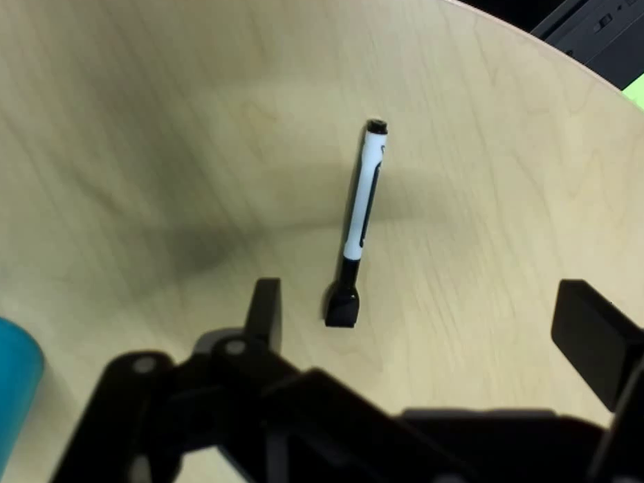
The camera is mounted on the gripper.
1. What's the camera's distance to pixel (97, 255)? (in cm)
~27.0 cm
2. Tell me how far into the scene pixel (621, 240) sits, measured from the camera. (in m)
~0.298 m
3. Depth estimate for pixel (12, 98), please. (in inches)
~9.1 in
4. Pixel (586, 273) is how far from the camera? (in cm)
~30.6 cm
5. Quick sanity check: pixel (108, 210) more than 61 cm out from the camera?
nope
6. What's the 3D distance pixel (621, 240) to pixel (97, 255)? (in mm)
~296 mm
